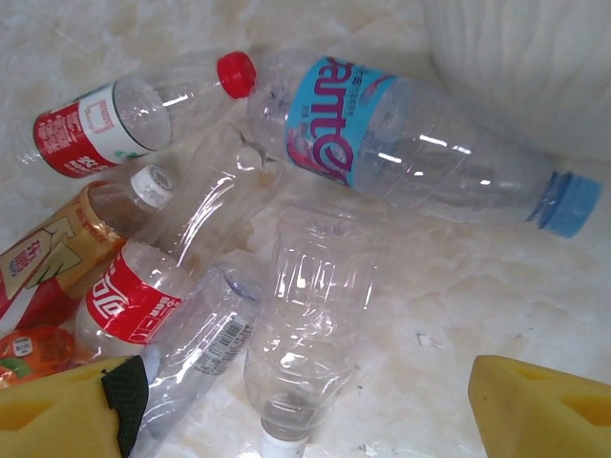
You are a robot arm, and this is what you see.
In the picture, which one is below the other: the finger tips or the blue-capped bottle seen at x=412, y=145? The finger tips.
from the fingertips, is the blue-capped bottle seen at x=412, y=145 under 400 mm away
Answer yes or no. Yes.
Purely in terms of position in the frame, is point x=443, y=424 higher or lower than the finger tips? Lower.
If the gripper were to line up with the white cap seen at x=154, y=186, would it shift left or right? Left.
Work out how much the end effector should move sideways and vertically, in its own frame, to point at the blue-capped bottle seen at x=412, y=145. Right by 58 mm, then up by 27 mm.
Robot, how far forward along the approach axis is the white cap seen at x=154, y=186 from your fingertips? 198 mm.
